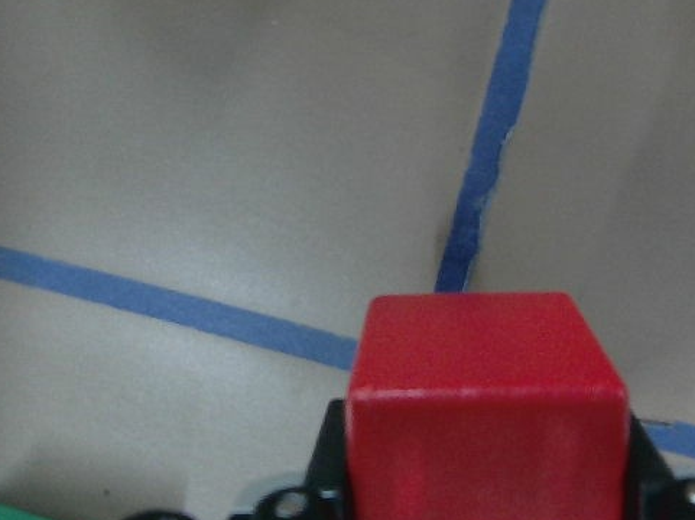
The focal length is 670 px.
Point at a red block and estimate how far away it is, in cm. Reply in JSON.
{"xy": [487, 422], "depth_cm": 11.6}
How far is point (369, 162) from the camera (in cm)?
18.2
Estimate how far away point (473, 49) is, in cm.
17.4
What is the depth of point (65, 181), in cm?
19.1
